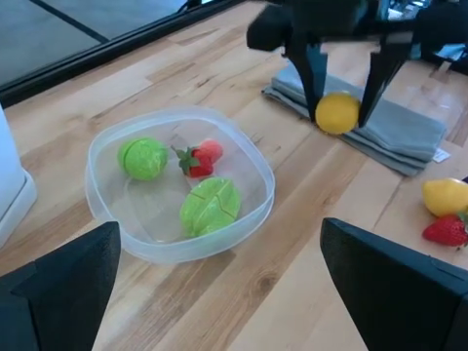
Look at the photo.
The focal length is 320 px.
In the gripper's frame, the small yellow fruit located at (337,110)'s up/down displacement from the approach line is 1.3 cm up.
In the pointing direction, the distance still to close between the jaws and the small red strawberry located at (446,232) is 18.2 cm.
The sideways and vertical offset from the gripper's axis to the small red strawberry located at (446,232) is 24.7 cm right and 10.3 cm down.
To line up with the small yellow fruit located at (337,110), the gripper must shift right.
